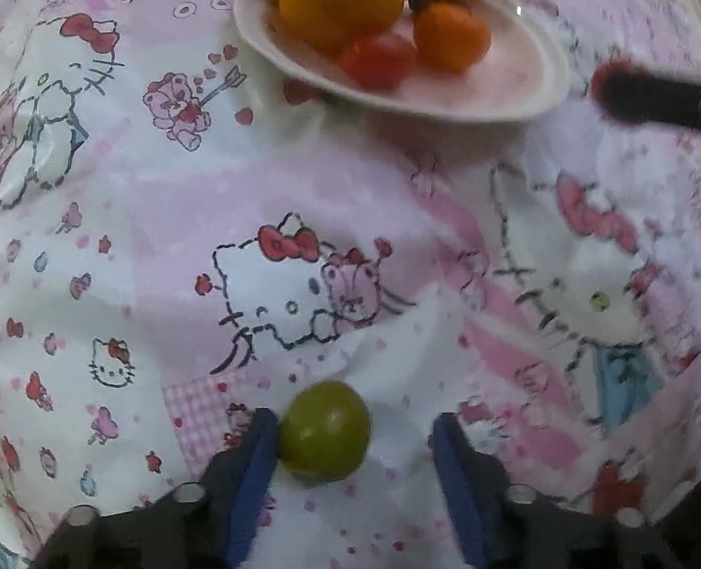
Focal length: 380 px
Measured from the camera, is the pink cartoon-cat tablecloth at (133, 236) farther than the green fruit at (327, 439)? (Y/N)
Y
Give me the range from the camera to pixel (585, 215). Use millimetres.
Approximately 177 millimetres.
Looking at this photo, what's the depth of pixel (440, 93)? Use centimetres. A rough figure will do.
About 19 centimetres.
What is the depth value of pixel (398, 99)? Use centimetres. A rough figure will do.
About 18 centimetres.
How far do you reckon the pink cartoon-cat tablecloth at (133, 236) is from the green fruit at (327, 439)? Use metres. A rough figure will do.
roughly 0.10 metres
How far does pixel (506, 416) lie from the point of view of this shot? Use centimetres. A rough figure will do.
Somewhere near 13 centimetres.
